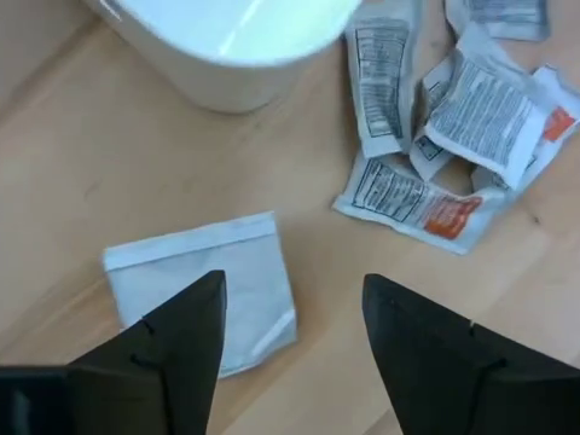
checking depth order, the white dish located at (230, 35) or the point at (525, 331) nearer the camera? the white dish located at (230, 35)
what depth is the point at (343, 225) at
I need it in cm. 15.9 cm
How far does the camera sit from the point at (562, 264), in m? 0.180 m
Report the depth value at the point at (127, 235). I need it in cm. 14.3 cm
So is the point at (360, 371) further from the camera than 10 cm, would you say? yes
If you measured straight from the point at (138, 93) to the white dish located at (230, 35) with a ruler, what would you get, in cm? 8.7 cm
